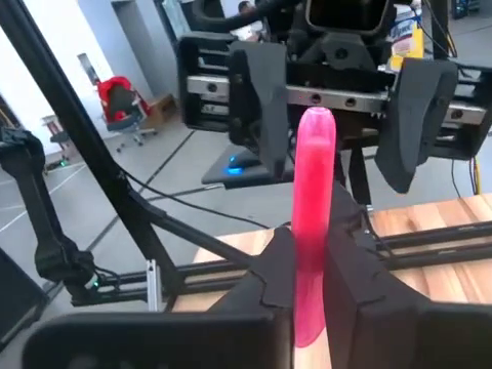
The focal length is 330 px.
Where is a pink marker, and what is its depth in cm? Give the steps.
Pixel: (317, 131)
Edge pixels: (292, 226), (327, 228)
Apparent span = sqrt((327 - 292)^2 + (228 - 226)^2) = 35 px
Real span ≈ 1.0 cm
Depth = focal length * real span / apparent span = 330 * 1.0 / 35 = 9.4 cm
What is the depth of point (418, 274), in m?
0.580
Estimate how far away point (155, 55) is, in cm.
563.1
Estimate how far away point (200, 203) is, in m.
2.932
